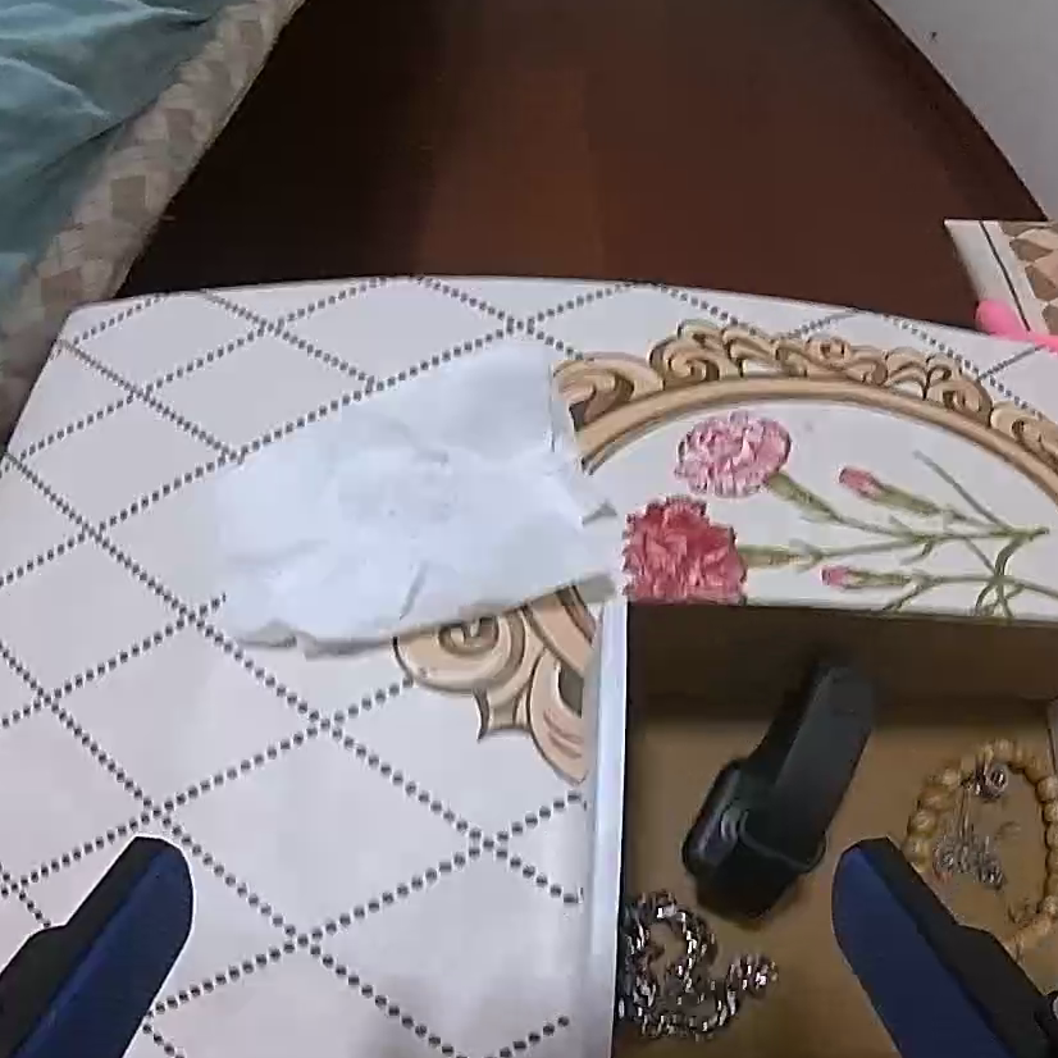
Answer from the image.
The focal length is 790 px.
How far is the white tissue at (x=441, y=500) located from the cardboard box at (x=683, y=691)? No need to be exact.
4 inches
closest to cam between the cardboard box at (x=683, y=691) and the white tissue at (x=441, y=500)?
the cardboard box
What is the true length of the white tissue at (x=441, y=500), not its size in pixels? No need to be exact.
5 inches
